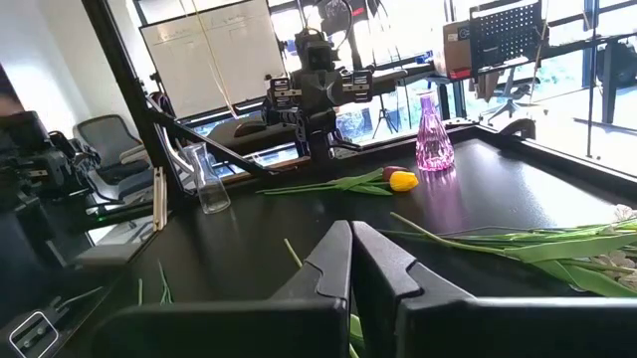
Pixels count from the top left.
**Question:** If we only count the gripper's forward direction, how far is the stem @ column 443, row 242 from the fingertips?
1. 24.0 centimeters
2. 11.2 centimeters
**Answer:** 1

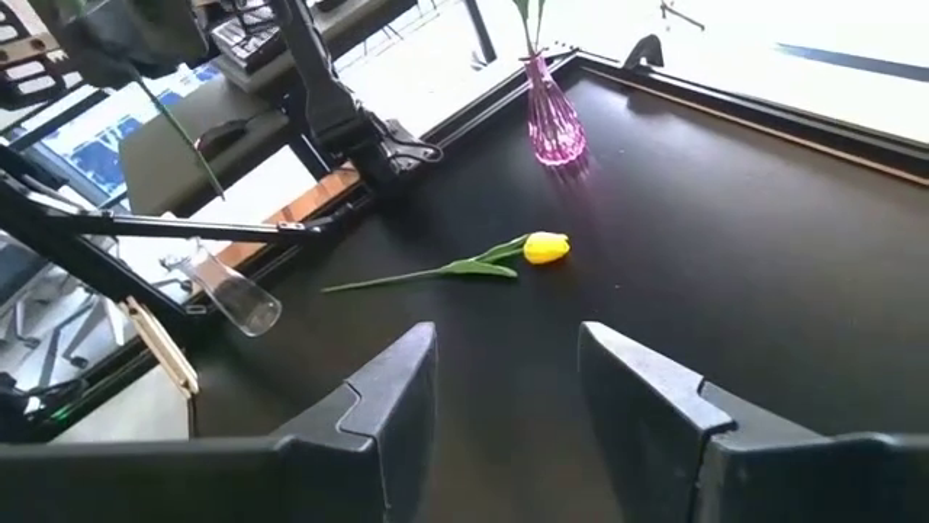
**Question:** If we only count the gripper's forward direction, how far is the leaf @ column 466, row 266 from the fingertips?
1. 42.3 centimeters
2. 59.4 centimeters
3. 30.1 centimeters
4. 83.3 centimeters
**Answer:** 1

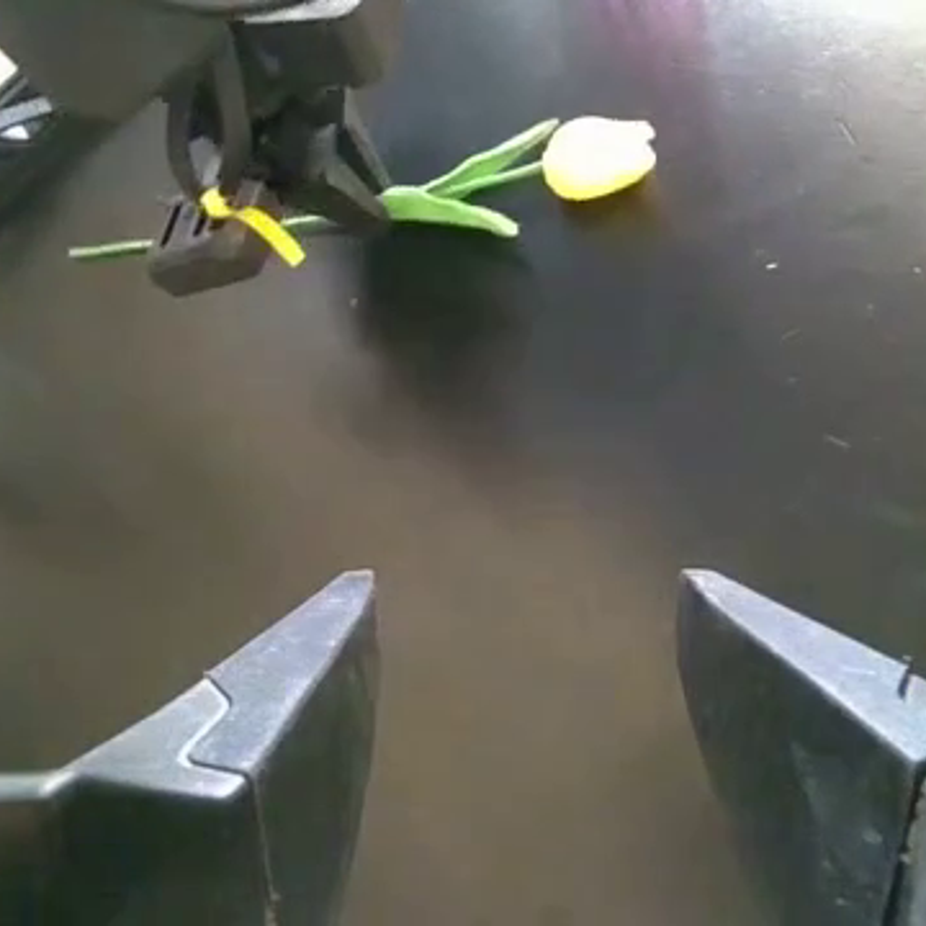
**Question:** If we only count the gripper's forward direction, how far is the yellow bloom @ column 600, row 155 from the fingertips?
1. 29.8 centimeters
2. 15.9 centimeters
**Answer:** 1

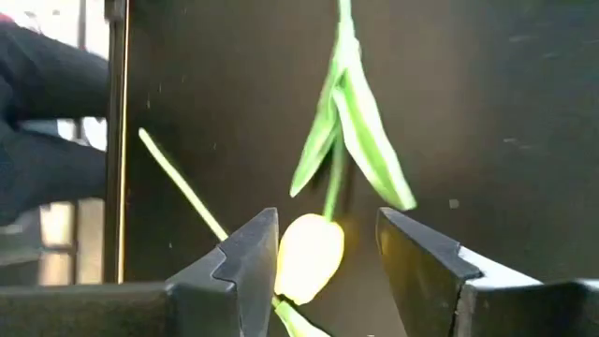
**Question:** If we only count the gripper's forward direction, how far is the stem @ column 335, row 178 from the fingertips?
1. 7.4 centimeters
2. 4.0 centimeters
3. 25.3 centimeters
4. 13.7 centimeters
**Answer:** 1

